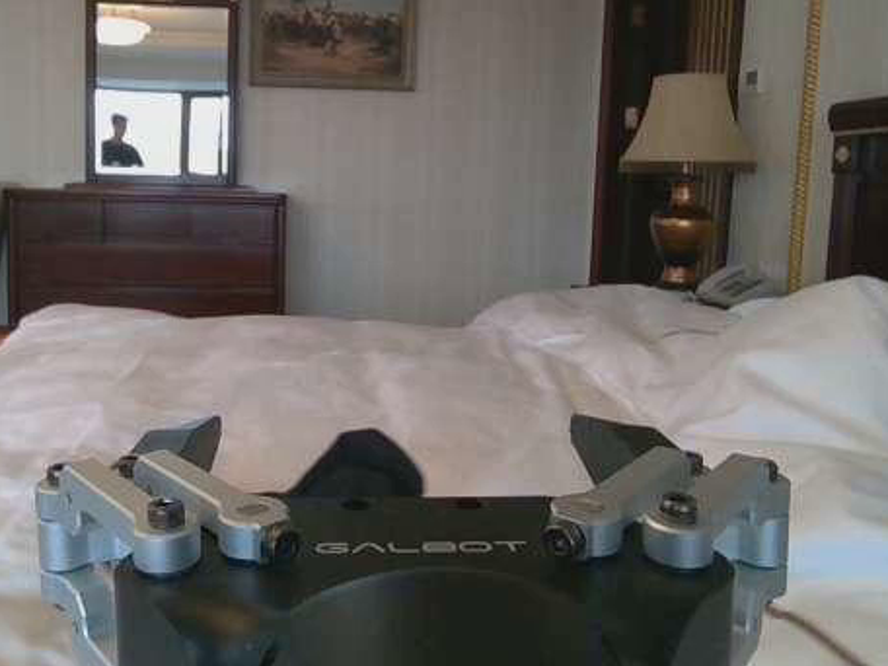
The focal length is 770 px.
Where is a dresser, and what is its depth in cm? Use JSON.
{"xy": [178, 250], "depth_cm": 323.0}
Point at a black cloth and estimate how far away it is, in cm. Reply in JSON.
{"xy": [115, 152], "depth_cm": 360.0}
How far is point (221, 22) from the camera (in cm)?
358.8
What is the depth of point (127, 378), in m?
1.143
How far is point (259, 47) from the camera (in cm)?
365.3
